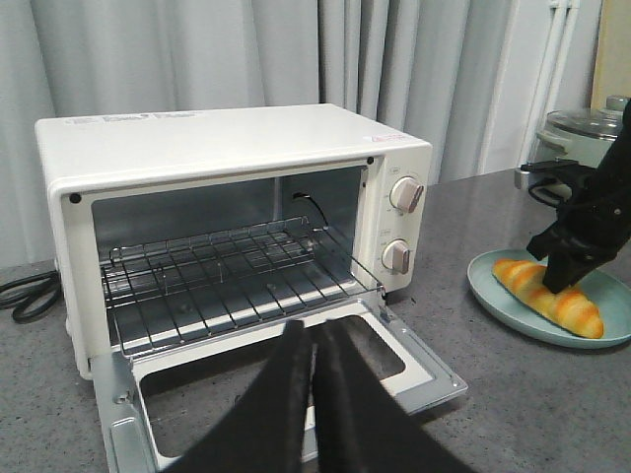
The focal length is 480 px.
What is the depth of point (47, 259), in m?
0.633
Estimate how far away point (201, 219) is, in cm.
61.0
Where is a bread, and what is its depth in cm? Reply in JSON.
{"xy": [568, 307], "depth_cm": 54.6}
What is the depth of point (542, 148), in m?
0.955
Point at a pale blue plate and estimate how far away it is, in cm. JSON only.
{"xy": [605, 291], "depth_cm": 59.9}
